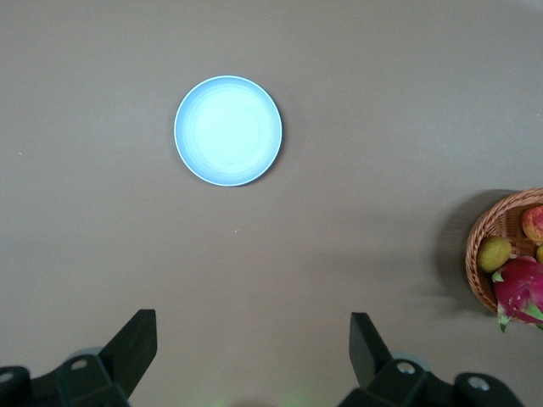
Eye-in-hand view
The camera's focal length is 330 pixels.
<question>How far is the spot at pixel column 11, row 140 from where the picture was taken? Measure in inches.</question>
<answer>about 25.2 in</answer>
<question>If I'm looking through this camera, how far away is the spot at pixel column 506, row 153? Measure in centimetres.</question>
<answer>about 61.1 cm</answer>
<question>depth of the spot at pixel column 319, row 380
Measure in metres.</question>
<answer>about 0.684 m</answer>
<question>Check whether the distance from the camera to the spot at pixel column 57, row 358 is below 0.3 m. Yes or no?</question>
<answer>no</answer>
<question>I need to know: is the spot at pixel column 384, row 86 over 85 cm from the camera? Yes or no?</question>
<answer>no</answer>
